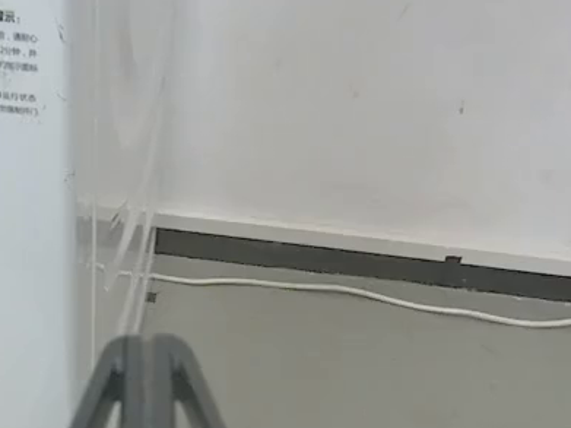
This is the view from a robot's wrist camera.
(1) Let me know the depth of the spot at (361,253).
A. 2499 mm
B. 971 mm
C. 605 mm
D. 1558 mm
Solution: B. 971 mm
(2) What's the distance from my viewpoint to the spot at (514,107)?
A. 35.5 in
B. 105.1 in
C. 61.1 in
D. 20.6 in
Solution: A. 35.5 in
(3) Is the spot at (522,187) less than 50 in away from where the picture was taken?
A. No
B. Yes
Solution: B. Yes
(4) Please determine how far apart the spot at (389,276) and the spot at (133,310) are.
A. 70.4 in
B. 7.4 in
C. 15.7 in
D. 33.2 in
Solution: C. 15.7 in
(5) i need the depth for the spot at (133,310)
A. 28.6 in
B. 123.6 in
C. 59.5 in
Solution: A. 28.6 in
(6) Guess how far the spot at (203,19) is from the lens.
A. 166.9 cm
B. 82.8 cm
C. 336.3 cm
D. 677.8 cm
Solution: B. 82.8 cm
